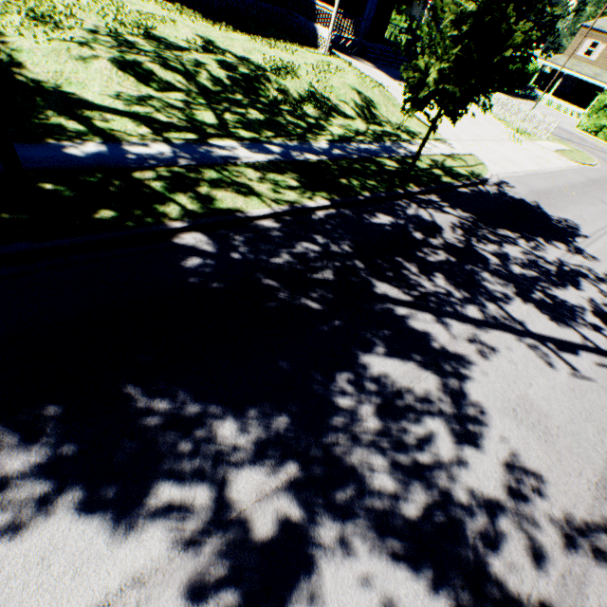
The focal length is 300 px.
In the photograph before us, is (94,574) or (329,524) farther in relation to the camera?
(329,524)

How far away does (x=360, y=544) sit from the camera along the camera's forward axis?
3.08 m

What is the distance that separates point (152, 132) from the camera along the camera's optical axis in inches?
303

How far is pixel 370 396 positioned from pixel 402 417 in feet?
1.65

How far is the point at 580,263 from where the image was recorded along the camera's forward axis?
9.20m

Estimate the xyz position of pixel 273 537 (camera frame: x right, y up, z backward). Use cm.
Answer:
(-29, -226, -294)

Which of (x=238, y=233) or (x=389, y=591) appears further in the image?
(x=238, y=233)

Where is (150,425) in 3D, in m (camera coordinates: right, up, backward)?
(-1.67, -1.33, -3.31)

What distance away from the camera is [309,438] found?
144 inches

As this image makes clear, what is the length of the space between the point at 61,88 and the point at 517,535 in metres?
12.7

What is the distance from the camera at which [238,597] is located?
2607mm

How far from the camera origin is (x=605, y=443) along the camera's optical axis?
15.7 feet

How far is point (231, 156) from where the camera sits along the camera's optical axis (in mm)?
7777

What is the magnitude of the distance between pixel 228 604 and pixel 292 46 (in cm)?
2129

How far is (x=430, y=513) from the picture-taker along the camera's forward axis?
344 centimetres

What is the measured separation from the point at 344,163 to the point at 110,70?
734 cm

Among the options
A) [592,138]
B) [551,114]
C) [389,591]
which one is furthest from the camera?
[551,114]

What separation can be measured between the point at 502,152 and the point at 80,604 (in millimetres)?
21054

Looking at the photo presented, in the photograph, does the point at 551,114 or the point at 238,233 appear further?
the point at 551,114

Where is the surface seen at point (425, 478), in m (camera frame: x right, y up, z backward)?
(1.48, -2.13, -3.69)

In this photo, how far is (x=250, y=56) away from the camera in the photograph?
12930 millimetres

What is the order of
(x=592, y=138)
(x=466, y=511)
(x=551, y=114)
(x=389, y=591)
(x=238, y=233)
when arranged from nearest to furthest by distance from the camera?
1. (x=389, y=591)
2. (x=466, y=511)
3. (x=238, y=233)
4. (x=592, y=138)
5. (x=551, y=114)

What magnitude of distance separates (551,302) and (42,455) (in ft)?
31.4
